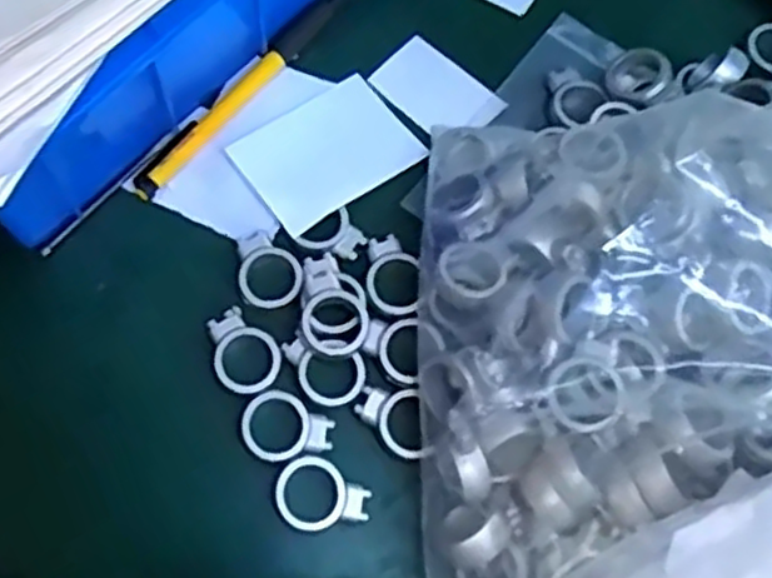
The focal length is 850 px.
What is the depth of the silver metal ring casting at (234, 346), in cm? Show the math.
Opposite edges: (239, 309), (239, 396)
True size ~ 3.3 cm
Size in pixels = 396 - 309 = 87 px
Distance from the camera = focal length * true size / size in pixels = 850 * 3.3 / 87 = 32.2 cm
